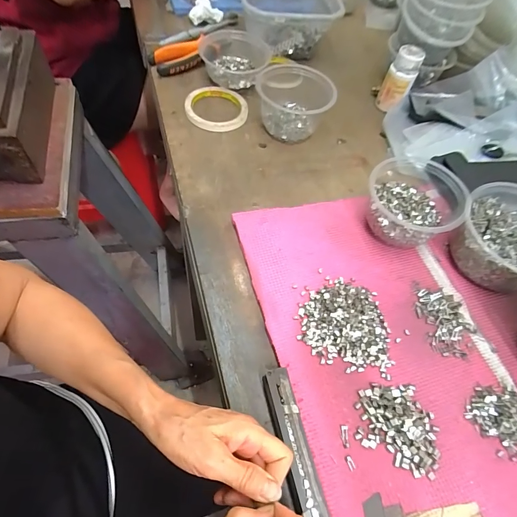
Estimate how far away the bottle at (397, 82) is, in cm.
54.4
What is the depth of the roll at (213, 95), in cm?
52.8
